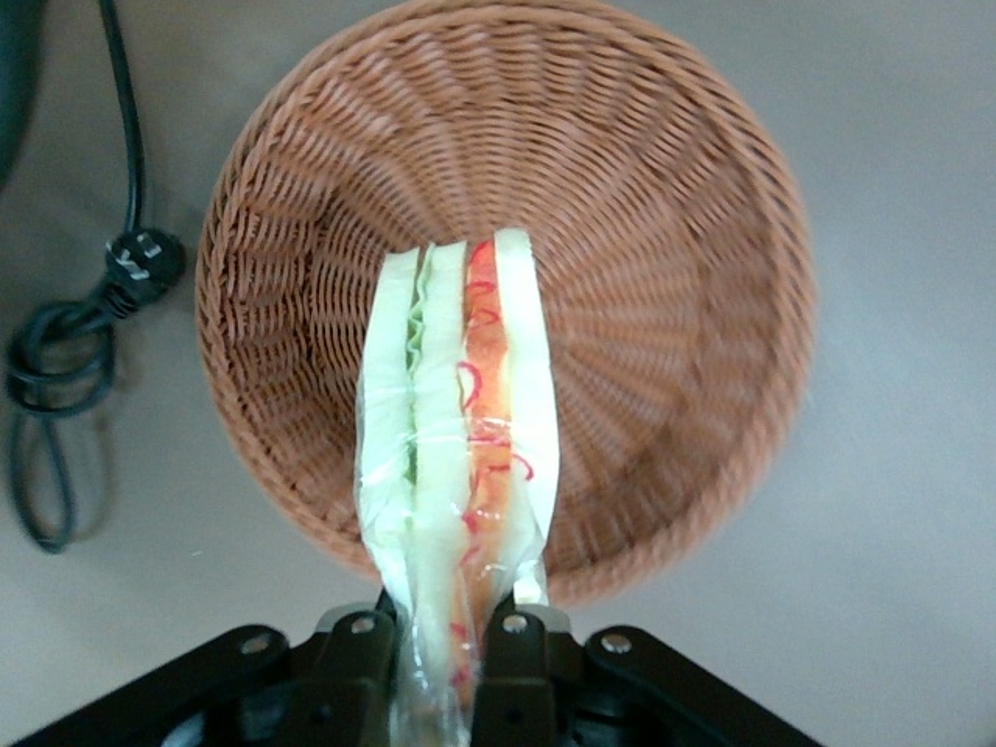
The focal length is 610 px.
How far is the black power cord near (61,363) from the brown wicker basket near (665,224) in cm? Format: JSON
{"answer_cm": 36.7}
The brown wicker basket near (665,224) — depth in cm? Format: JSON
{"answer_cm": 30.7}
